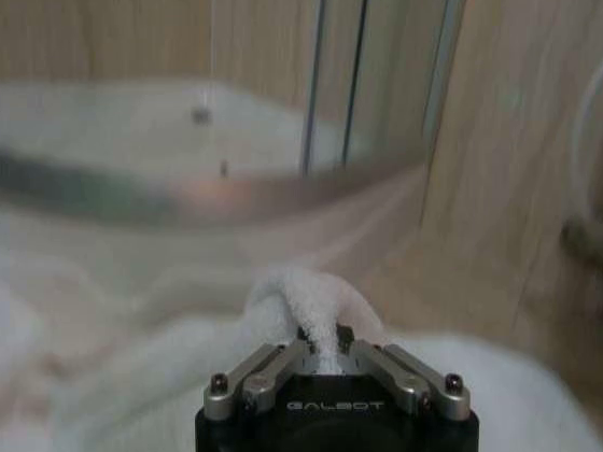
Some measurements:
Can you tell how far the spot at pixel [541, 405] is from the camera?
[A] 0.283 m [B] 0.475 m [C] 0.795 m [D] 1.333 m
[B] 0.475 m
Can you tell how far the spot at pixel [485, 293] is from the camera?
[A] 0.743 m [B] 1.042 m
[A] 0.743 m
Can you tell how far the spot at pixel [70, 280] is from the camera?
[A] 0.489 m [B] 0.348 m [C] 0.685 m
[A] 0.489 m
Can you tell how far the spot at pixel [237, 87] is from the camera?
[A] 1.212 m [B] 0.638 m [C] 2.303 m
[A] 1.212 m
Can you tell how far the spot at pixel [233, 14] is from the camera?
[A] 2.044 m [B] 1.160 m
[B] 1.160 m
Can you tell how far the spot at pixel [58, 39] is from the camera?
[A] 0.481 m [B] 0.925 m
[B] 0.925 m
What's the distance to the spot at pixel [393, 255] from the camera position?
[A] 3.583 m [B] 2.181 m [C] 0.808 m [D] 1.328 m
[C] 0.808 m
